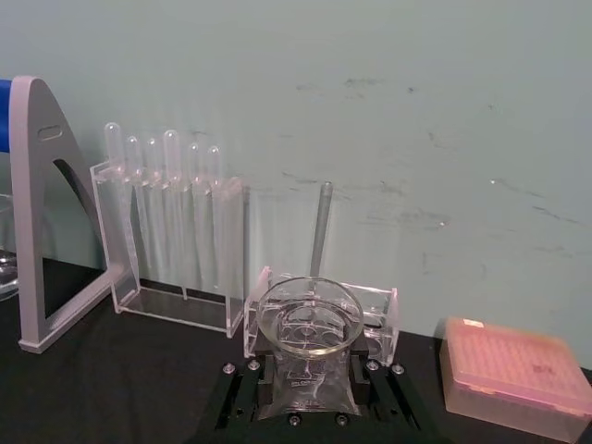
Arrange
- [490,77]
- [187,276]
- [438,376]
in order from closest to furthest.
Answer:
[490,77], [438,376], [187,276]

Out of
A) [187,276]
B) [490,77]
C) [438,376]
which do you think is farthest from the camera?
[187,276]

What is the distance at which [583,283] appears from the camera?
376mm

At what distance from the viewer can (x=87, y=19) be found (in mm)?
388

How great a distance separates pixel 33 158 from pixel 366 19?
0.339 m

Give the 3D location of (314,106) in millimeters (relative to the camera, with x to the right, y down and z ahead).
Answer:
(21, -116, 367)

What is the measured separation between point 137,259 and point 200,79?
0.741 feet

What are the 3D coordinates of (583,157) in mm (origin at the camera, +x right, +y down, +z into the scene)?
(264, -59, 329)

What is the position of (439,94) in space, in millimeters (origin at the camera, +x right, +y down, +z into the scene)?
(135, -118, 334)

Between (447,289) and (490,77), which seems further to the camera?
(447,289)

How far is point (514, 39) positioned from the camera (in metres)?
0.304

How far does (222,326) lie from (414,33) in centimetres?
37.0

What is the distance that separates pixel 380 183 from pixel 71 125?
1.251 feet

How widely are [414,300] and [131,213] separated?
351 millimetres

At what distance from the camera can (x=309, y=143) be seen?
384 mm

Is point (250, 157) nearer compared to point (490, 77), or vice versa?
point (490, 77)

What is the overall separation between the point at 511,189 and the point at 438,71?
135 mm

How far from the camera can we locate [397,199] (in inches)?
15.17

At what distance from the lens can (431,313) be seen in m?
0.433

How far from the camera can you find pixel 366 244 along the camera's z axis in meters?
0.416

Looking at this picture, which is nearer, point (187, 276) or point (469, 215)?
point (469, 215)

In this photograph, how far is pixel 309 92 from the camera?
362 millimetres

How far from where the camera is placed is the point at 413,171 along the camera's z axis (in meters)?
0.369
